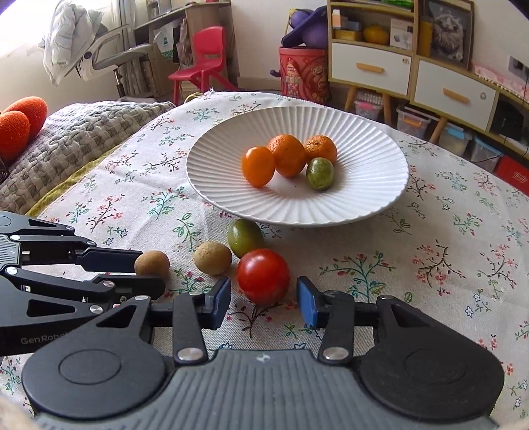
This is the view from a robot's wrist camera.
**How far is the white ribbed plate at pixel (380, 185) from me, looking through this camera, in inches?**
7.6 inches

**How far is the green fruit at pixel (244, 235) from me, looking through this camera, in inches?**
7.0 inches

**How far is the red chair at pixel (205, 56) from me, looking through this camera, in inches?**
48.0 inches

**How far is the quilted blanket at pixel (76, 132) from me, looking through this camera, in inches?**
12.8 inches

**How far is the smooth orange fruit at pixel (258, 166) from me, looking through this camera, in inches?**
8.5 inches

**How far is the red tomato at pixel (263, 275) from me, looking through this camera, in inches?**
5.7 inches

